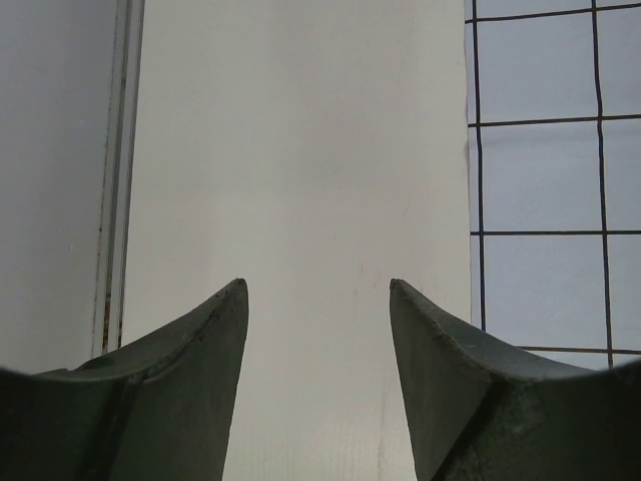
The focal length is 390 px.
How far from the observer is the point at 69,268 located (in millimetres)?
361

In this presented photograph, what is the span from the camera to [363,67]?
30.9 cm

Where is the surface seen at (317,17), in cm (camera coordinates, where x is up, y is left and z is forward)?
(18.4, 0.5, 31.9)

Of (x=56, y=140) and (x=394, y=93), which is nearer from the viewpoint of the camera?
(x=394, y=93)

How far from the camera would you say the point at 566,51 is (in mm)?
283

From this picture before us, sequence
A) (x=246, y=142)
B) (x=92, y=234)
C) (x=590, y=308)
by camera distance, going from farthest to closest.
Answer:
(x=92, y=234) > (x=246, y=142) > (x=590, y=308)

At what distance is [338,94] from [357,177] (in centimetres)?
7.0

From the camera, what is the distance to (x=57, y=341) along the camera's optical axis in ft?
1.150

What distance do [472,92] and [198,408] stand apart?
29.0cm

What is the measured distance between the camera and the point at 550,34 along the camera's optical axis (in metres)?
0.286

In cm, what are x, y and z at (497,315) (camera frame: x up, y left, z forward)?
(-5.3, -12.5, 27.9)

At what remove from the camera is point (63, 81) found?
0.346 m

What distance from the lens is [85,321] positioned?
381 mm

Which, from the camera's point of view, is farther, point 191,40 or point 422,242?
point 191,40

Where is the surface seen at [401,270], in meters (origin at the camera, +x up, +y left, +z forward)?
(-0.022, -0.058, 0.293)

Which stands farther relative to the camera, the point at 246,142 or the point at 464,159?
the point at 246,142

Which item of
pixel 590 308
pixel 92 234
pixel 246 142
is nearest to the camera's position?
pixel 590 308

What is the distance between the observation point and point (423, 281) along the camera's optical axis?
0.951 ft

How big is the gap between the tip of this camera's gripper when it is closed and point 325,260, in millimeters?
155

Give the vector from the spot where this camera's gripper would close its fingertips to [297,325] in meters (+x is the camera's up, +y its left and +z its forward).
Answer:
(-0.047, 0.018, 0.155)

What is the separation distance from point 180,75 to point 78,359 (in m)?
0.284

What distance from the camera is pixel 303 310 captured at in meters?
0.304

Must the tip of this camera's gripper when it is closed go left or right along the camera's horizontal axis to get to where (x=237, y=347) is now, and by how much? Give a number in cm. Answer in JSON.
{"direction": "left", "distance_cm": 2.7}

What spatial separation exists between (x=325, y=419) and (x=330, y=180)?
184 mm

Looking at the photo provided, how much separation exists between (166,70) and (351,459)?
0.355m

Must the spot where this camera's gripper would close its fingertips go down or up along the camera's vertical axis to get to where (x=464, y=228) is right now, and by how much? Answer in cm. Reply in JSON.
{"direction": "up", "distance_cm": 2.8}

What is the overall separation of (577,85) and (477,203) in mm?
111
